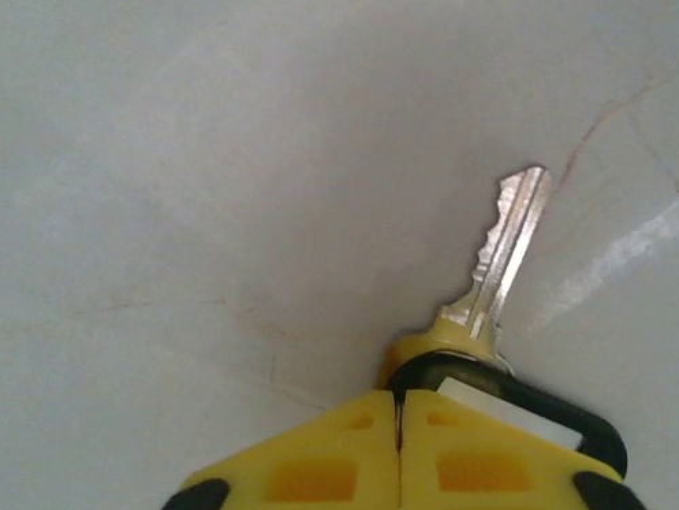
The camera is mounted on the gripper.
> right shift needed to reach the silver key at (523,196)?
Yes
